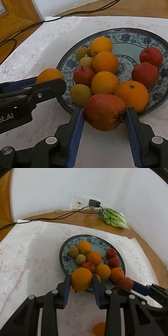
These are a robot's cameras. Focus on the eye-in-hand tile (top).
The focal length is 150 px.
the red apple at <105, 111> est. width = 2.8 cm
